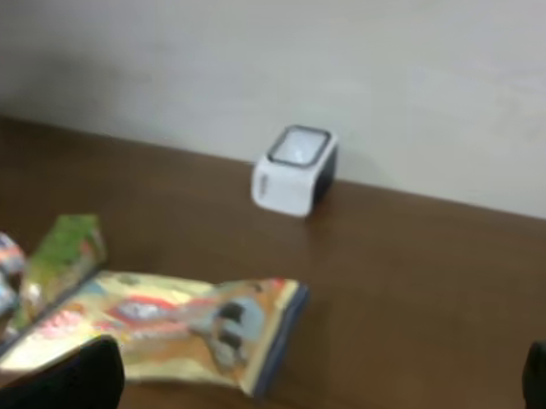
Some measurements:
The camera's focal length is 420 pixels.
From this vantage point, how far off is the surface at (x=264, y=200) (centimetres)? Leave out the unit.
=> 59.2
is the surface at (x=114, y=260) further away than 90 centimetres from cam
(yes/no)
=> no
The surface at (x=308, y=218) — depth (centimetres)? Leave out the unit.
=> 56.8
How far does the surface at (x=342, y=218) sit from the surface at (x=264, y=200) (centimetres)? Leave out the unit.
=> 11.3
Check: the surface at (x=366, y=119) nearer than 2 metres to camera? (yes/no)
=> yes
